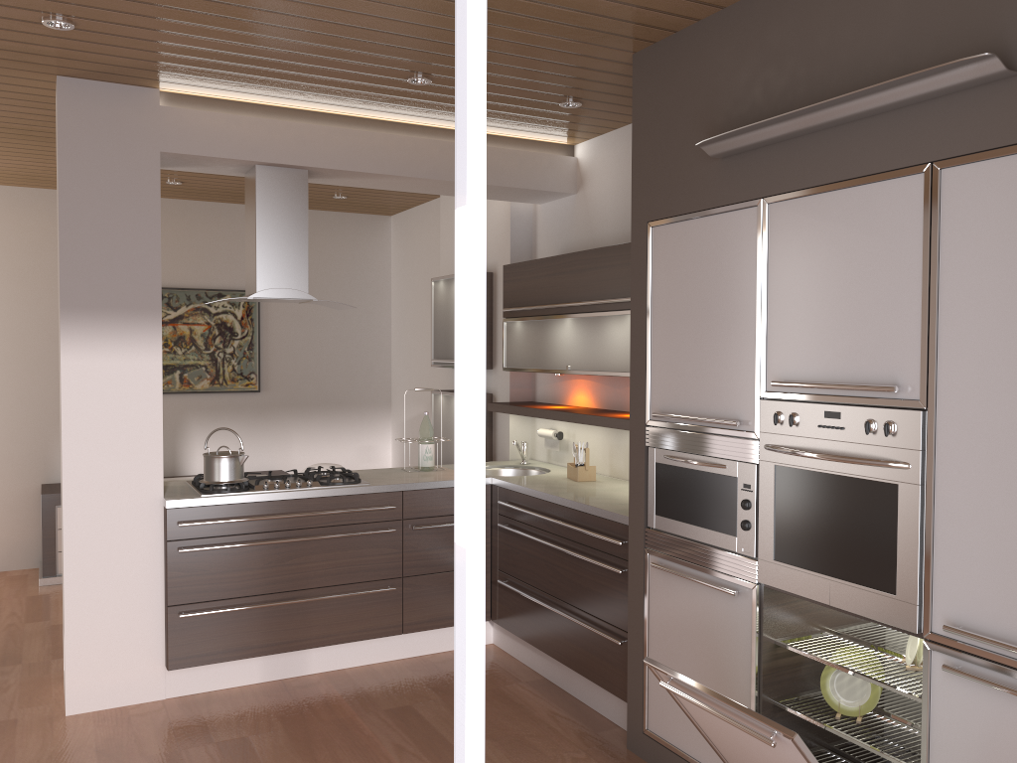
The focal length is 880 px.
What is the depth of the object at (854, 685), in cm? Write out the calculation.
Endpoints: (820, 678), (880, 698)
Real size ≈ 19.8 cm
Apparent size = √((880 - 820)² + (698 - 678)²) = 63 px
Depth = focal length · real size / apparent size = 880 · 19.8 / 63 = 276.6 cm
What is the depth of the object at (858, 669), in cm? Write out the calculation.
Endpoints: (826, 660), (888, 684)
Real size ≈ 21.5 cm
Apparent size = √((888 - 826)² + (684 - 660)²) = 66 px
Depth = focal length · real size / apparent size = 880 · 21.5 / 66 = 286.7 cm
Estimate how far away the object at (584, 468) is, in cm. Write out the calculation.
Endpoints: (585, 442), (585, 481)
Real size ≈ 20.2 cm
Apparent size = 481 - 442 = 39 px
Depth = focal length · real size / apparent size = 880 · 20.2 / 39 = 455.8 cm
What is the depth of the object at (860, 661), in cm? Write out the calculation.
Endpoints: (832, 656), (883, 672)
Real size ≈ 17.6 cm
Apparent size = √((883 - 832)² + (672 - 656)²) = 53 px
Depth = focal length · real size / apparent size = 880 · 17.6 / 53 = 292.2 cm
